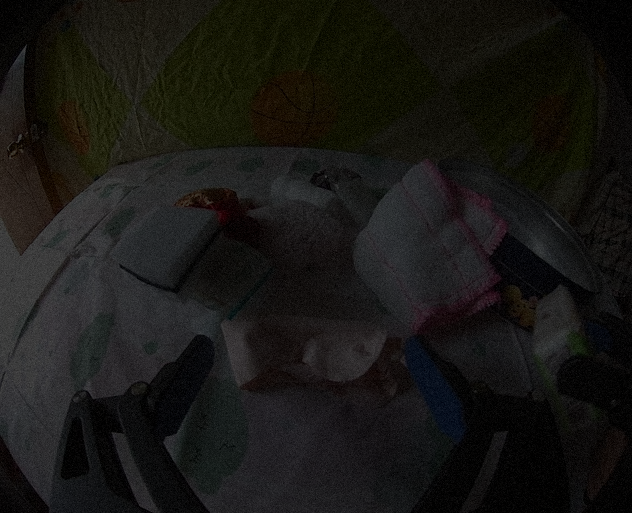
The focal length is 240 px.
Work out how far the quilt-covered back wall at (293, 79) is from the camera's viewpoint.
290 millimeters.

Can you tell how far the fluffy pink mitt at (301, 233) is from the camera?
179 millimeters.

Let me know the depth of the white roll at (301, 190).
239 millimeters.

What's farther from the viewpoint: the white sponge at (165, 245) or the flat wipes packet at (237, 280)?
The flat wipes packet.

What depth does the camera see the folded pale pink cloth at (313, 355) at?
121 millimeters.

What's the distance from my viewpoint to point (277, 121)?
352 millimeters.

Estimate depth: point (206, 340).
100 millimeters.

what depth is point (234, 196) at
215 millimeters.

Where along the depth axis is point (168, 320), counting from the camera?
152 millimeters.

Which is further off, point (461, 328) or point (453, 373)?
Point (461, 328).

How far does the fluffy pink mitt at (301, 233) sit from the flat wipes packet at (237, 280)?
64 millimeters.

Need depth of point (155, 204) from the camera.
269 millimeters.

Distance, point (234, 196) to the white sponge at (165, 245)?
115 millimeters.

